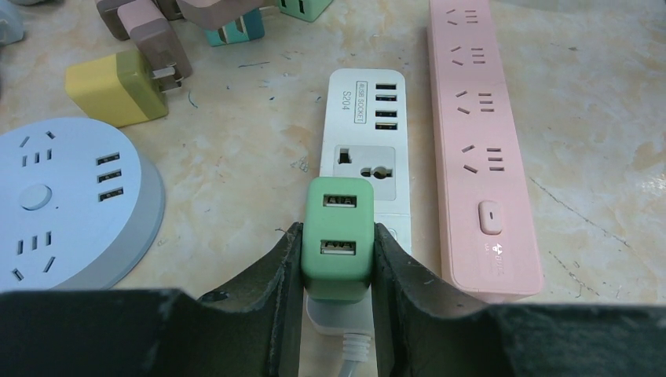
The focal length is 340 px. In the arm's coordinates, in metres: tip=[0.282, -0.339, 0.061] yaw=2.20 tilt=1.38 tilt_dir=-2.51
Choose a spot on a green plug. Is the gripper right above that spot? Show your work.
Green plug: pixel (338, 227)
Spot straight below the gripper: (338, 232)
Offset right in the image ~ 0.002 m
Offset up in the image ~ -0.010 m
Image right, in the arm's axes = (cos(yaw), sin(yaw)) = (cos(2.20), sin(2.20)) = (-0.589, 0.808)
Image up, in the arm's axes = (-sin(yaw), cos(yaw)) = (-0.808, -0.589)
Move = offset right * image right + offset up * image up = 0.002 * (-0.589, 0.808) + (-0.010) * (-0.808, -0.589) = (0.007, 0.008) m
Goal = tip + move = (0.282, -0.339) + (0.007, 0.008) = (0.289, -0.331) m
Distance to move = sqrt(0.007**2 + 0.008**2) = 0.011 m
Lined up (within 0.02 m)? 0.011 < 0.02, so yes
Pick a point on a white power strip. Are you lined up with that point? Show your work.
White power strip: pixel (364, 145)
Spot straight below the gripper: (338, 232)
Offset right in the image ~ 0.014 m
Offset up in the image ~ 0.059 m
Image right, in the arm's axes = (cos(yaw), sin(yaw)) = (cos(2.20), sin(2.20)) = (-0.589, 0.808)
Image up, in the arm's axes = (-sin(yaw), cos(yaw)) = (-0.808, -0.589)
Move = offset right * image right + offset up * image up = 0.014 * (-0.589, 0.808) + 0.059 * (-0.808, -0.589) = (-0.056, -0.023) m
Goal = tip + move = (0.282, -0.339) + (-0.056, -0.023) = (0.226, -0.362) m
Distance to move = sqrt((-0.056)**2 + (-0.023)**2) = 0.061 m
Lined up (within 0.02 m)? 0.061 >= 0.02, so no
